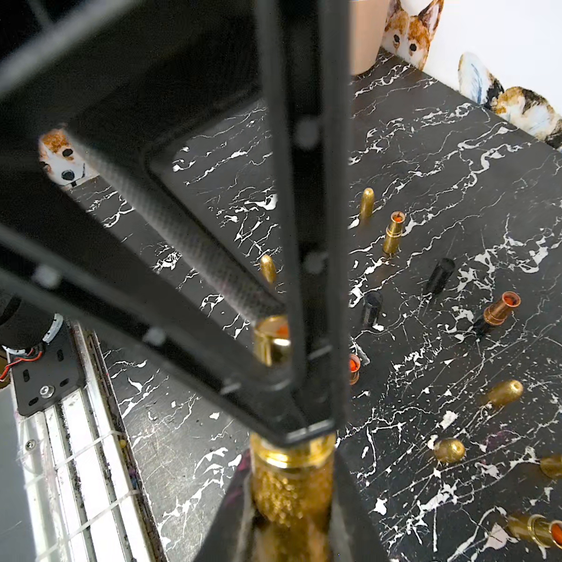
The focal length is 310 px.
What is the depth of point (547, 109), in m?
0.489
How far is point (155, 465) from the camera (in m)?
0.320
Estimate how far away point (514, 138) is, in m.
0.506
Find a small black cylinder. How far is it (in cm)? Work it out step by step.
Position in the image: (446, 268)
Edges: (431, 293), (450, 259)
Apparent span = √((450 − 431)² + (293 − 259)²) = 39 px
True span ≈ 4.5 cm
Depth = focal length × true span / apparent span = 310 × 4.5 / 39 = 35.8 cm
